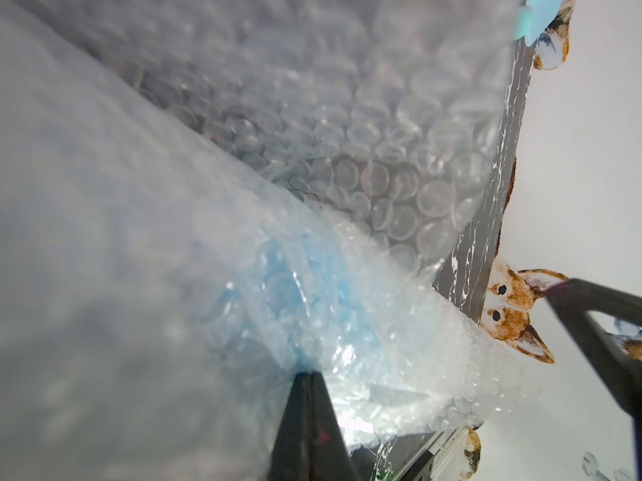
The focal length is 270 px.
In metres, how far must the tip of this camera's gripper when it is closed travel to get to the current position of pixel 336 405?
0.027

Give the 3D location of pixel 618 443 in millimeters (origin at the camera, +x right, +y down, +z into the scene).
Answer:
(439, 280, 427)

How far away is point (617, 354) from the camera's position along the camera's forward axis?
11.9 cm

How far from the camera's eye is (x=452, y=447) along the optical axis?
49.2cm

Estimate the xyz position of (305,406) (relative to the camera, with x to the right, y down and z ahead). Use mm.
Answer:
(-5, 44, 78)

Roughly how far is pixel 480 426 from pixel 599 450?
162 mm

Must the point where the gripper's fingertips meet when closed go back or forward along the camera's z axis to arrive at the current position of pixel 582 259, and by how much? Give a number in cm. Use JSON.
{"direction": "forward", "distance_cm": 35.9}

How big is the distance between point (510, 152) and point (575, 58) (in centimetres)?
21.5

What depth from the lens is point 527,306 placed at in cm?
50.1

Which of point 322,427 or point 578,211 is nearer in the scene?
point 322,427

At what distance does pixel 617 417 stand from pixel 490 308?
0.659 ft

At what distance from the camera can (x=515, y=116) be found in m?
0.407

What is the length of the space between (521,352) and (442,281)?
322 mm

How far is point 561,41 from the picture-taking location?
0.477 metres

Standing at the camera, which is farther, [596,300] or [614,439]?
[614,439]

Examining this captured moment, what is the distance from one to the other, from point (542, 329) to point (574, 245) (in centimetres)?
14.2

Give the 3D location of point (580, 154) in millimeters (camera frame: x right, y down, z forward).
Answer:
(424, -132, 460)

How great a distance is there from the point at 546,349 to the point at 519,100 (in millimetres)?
387

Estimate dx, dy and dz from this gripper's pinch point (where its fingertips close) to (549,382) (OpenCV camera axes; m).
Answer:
(0.389, 0.176, 0.383)

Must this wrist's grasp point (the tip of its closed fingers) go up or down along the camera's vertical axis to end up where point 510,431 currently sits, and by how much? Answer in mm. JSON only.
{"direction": "down", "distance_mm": 276}

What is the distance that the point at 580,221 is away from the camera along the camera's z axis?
457 mm

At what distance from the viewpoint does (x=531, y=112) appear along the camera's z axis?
502 mm

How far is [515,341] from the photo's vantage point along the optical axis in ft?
1.676

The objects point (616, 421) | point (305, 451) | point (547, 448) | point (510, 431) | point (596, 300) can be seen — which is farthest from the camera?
point (510, 431)

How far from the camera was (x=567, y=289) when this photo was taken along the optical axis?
0.354 feet

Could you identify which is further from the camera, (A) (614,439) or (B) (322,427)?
(A) (614,439)

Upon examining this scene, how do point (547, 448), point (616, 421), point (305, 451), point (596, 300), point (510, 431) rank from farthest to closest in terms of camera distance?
point (510, 431) → point (547, 448) → point (616, 421) → point (596, 300) → point (305, 451)
